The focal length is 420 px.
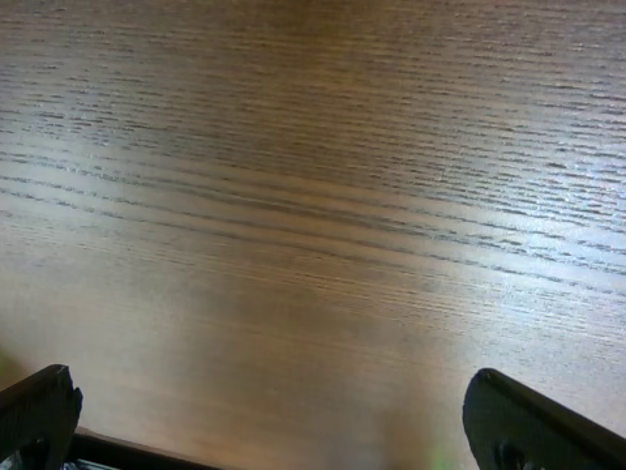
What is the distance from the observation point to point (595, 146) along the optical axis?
0.440ft

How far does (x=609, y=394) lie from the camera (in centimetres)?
21.5

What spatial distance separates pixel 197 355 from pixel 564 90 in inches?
8.83

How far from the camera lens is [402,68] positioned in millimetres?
126

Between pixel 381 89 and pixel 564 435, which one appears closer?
pixel 564 435

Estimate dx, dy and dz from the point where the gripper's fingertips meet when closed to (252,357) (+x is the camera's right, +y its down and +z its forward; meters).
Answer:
(-0.026, 0.037, 0.152)

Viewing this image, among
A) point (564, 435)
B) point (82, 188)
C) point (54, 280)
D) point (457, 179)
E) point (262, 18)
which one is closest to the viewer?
point (564, 435)

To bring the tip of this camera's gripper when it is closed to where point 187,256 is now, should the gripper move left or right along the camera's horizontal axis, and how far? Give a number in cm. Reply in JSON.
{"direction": "left", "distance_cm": 5.0}

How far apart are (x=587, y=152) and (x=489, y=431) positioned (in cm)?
9.2

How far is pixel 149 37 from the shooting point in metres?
0.128

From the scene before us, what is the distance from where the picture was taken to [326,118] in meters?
0.139

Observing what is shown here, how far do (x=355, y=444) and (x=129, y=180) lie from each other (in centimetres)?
24.0

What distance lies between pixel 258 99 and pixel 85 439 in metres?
0.430

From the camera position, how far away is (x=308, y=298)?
0.202m

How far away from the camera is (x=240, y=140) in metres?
0.149

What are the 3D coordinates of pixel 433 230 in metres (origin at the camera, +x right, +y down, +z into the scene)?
(0.045, -0.002, 0.164)

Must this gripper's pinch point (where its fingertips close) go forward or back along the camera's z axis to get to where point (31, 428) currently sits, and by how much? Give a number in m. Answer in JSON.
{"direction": "back", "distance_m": 0.021}

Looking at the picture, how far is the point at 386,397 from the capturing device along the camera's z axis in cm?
25.1

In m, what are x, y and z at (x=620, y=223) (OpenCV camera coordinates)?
(0.102, -0.004, 0.151)

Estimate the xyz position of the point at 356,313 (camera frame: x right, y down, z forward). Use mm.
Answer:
(20, 37, 204)

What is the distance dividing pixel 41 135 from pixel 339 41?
12.4 cm

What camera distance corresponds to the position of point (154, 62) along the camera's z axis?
5.25 inches

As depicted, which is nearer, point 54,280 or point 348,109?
point 348,109

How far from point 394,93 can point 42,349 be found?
30.0cm

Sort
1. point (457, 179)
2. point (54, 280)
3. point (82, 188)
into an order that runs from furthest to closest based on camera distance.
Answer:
1. point (54, 280)
2. point (82, 188)
3. point (457, 179)

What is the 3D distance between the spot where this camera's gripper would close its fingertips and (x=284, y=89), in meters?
0.090

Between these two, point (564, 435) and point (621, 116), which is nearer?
point (564, 435)
